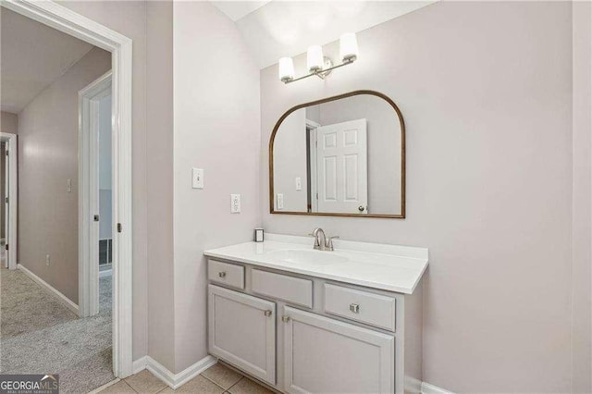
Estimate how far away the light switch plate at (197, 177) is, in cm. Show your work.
Opposite edges: (198, 168), (197, 188)
Actual span ≈ 12.8 cm
Apparent span = sqrt((198 - 197)^2 + (188 - 168)^2) = 20 px
Focal length ≈ 270 px
Distance = focal length * actual span / apparent span = 270 * 12.8 / 20 = 172.8 cm
